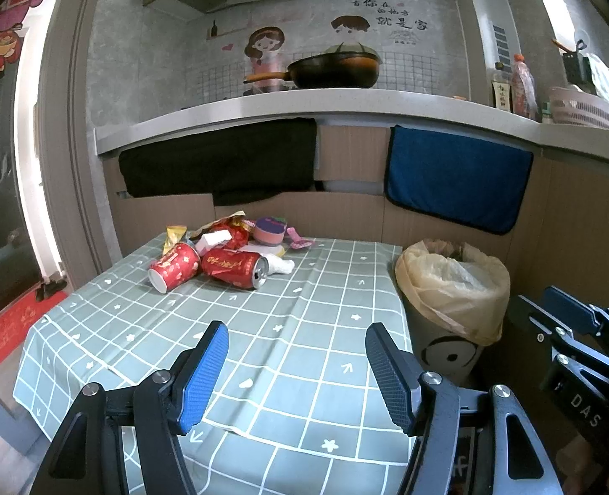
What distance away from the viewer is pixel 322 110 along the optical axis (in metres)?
0.487

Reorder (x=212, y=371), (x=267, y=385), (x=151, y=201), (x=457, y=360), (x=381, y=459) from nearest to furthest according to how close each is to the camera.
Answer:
(x=212, y=371) < (x=381, y=459) < (x=267, y=385) < (x=457, y=360) < (x=151, y=201)

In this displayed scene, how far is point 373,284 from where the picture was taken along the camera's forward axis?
16.61 inches

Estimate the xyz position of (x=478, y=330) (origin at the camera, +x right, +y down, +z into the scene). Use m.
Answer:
(0.299, 0.137, 0.354)

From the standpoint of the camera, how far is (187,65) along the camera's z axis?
101.1 cm

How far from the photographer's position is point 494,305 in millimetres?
339

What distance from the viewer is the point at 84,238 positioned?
66.6cm

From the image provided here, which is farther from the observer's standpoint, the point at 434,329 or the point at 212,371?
the point at 434,329

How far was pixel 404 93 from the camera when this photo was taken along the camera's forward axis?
432 millimetres

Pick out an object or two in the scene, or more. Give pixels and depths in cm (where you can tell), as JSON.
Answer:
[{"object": "red mat", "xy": [5, 329]}, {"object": "pink tub", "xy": [270, 231], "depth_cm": 53.5}, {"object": "yellow bag", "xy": [452, 283], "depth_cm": 36.2}, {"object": "red paper cup", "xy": [173, 267], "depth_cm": 39.0}, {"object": "counter", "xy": [337, 103], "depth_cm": 47.5}, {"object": "red drink can", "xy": [234, 267], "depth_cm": 39.1}]

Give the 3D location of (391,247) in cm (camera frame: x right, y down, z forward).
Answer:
(20.4, -0.1, 58.1)

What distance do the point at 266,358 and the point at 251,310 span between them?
0.101m

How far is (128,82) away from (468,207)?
1251 millimetres

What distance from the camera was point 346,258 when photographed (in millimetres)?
520

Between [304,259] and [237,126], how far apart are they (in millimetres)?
358

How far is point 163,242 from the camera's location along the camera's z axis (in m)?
0.605

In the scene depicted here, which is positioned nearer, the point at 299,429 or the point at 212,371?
the point at 212,371

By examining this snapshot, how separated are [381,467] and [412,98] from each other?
0.580 metres
